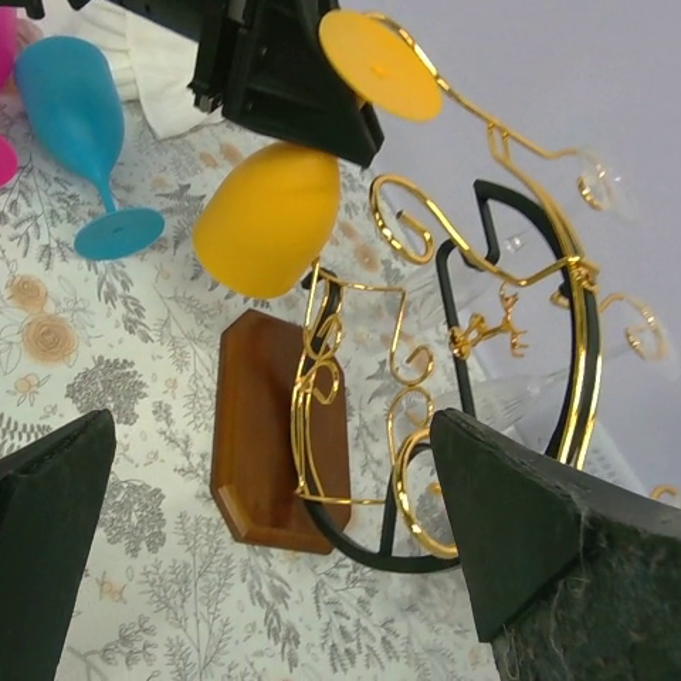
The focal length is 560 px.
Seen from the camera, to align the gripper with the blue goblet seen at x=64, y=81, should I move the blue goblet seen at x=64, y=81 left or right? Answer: Right.
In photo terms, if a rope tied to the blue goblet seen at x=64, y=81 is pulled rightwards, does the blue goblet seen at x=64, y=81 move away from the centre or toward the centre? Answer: Toward the centre.
